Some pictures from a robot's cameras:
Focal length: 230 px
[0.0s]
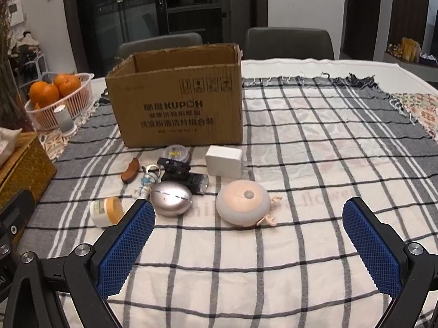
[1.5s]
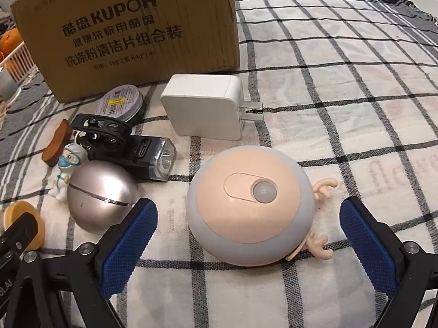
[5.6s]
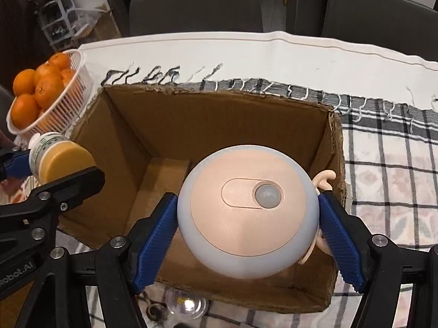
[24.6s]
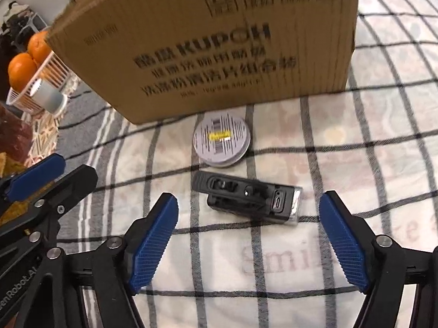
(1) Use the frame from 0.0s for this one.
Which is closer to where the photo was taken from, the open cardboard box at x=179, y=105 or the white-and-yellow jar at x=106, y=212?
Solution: the white-and-yellow jar
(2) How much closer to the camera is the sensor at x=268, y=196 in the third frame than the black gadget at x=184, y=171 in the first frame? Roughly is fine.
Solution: 22 cm
